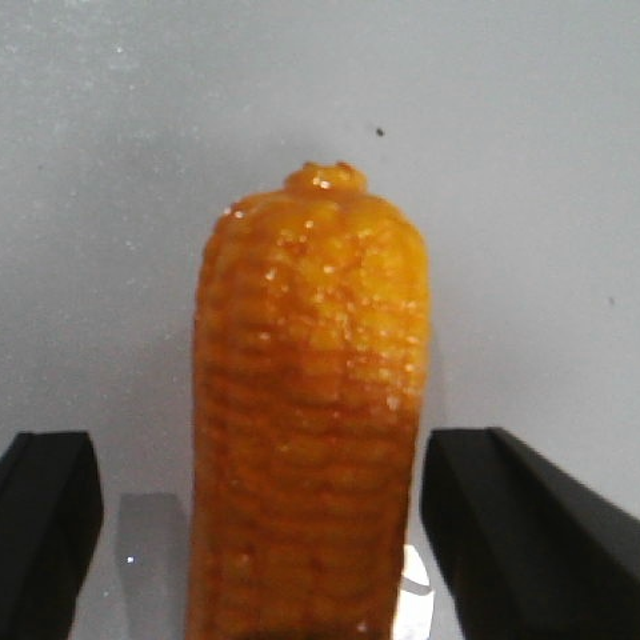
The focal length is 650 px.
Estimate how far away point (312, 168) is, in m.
0.121
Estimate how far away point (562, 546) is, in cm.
8.2
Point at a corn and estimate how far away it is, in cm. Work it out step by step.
Position in the image: (312, 300)
Opposite edges: (195, 399), (420, 405)
Apparent size = √((420 - 195)² + (405 - 399)²) = 225 px
Real size ≈ 3.9 cm
Depth = focal length · real size / apparent size = 650 · 3.9 / 225 = 11.3 cm
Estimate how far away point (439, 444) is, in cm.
10.6
